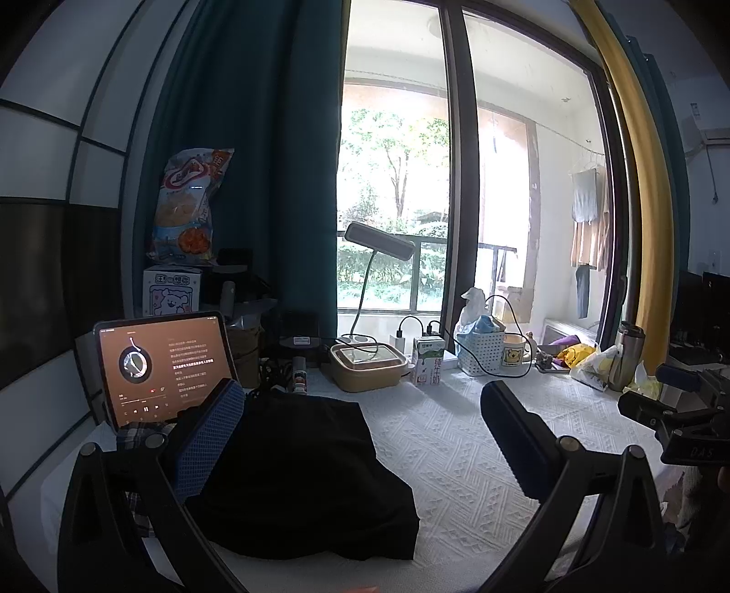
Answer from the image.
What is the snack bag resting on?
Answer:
The snack bag is on top of a white box with a cartoon picture on it.
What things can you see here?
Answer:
There is a tablet, a black cloth, a desk lamp, a snack bag, a white basket, a carton, a tumbler, curtains and a window.
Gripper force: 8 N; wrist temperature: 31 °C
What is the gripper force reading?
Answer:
8 N
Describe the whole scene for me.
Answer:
A table with a white patterned cloth stands in front of a large window, with greenery outside and curtains on both sides. Various household items sit along the back of the table, and a piece of dark cloth lies on it near a lit screen. The dark jaws of a gripper show at the bottom of the photo.
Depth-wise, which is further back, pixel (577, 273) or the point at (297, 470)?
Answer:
pixel (577, 273)
